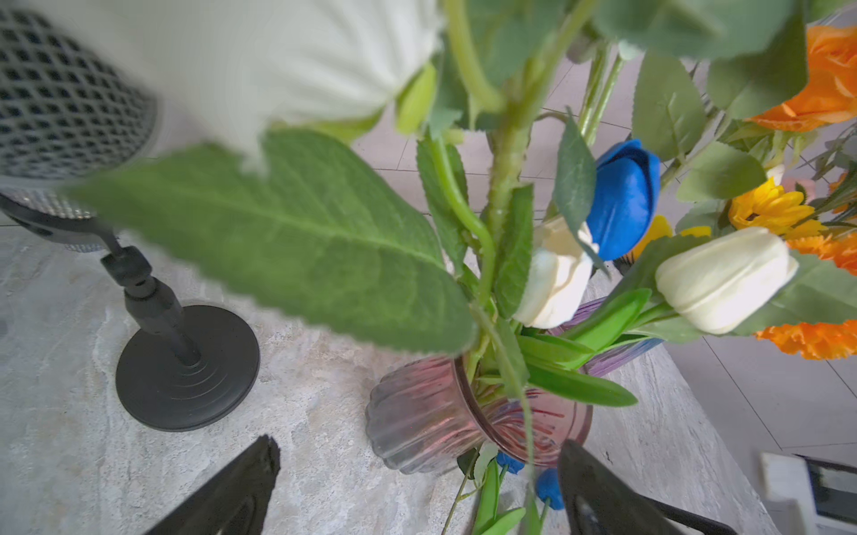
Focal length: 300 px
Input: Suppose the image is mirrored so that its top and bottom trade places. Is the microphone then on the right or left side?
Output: left
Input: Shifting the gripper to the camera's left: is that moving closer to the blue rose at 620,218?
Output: no
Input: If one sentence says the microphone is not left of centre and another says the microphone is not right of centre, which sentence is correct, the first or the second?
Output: the second
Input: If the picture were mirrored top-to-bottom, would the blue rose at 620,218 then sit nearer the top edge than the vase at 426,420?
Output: no
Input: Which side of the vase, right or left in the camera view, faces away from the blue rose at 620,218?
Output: left
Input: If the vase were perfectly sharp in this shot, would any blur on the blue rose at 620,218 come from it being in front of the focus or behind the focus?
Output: in front of the focus
